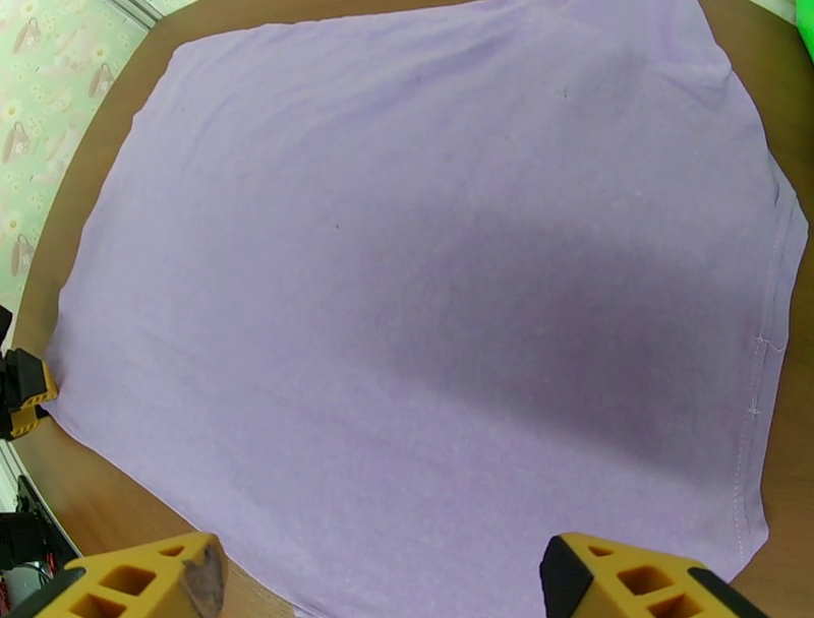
Prompt: Along the approach direction, how far is the fabric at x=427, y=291 past the fingertips, in cm?
Response: 14.4 centimetres.

Prompt: Work out how far left or right the fabric is from the claw. In cm, please.
Response: Right by 1.2 centimetres.

Prompt: Please report the up or down distance, in the wrist camera image, between the gripper's pointing line and the fabric. In cm, please.
Response: Up by 0.6 centimetres.

